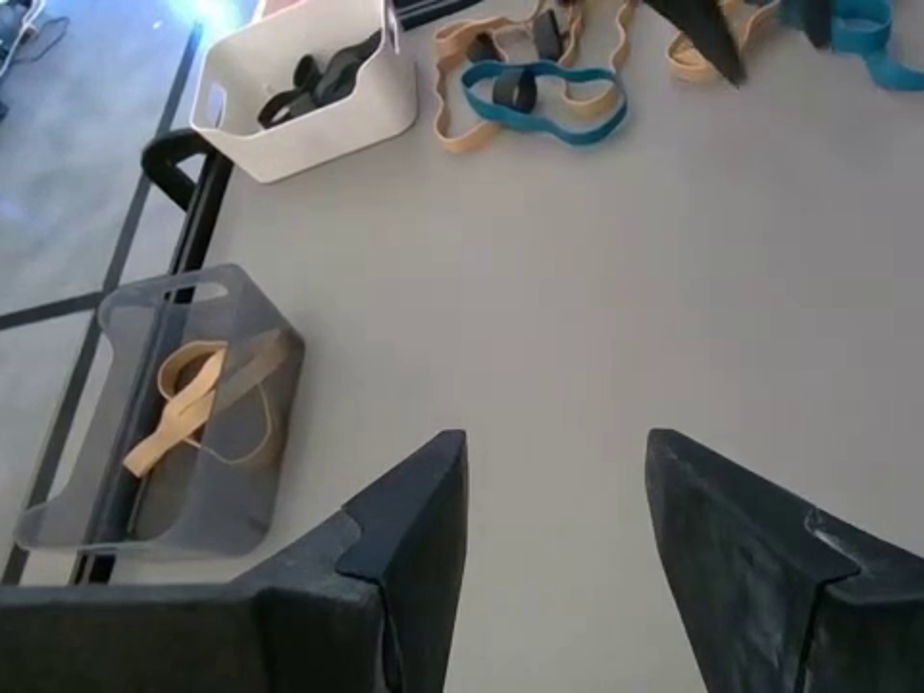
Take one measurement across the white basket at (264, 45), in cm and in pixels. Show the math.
True size ≈ 20.4 cm
Opposite edges: (193, 127), (400, 48)
Apparent size = sqrt((400 - 193)^2 + (127 - 48)^2) = 222 px
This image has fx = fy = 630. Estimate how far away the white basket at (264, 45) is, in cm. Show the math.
Distance from the camera = focal length * true size / apparent size = 630 * 20.4 / 222 = 57.9 cm
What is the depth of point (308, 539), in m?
0.068
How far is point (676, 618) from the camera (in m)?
0.318
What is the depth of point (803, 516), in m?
0.072
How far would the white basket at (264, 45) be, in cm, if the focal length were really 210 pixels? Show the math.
Distance from the camera = focal length * true size / apparent size = 210 * 20.4 / 222 = 19.3 cm
